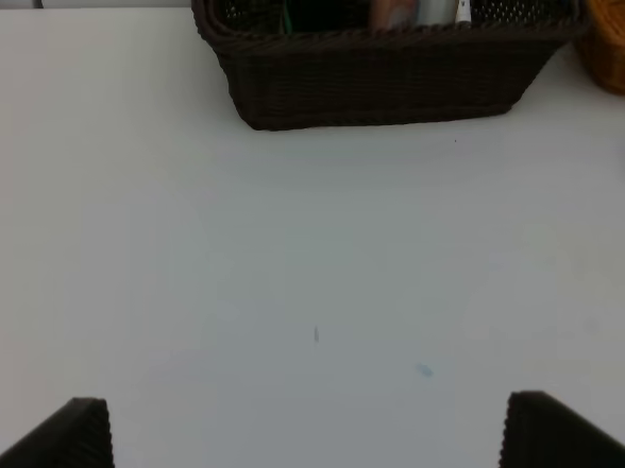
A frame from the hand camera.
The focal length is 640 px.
TCP delta to the dark basket @ (350, 76) ... right: 0.043 m, then up: 0.012 m, then forward: 0.395 m
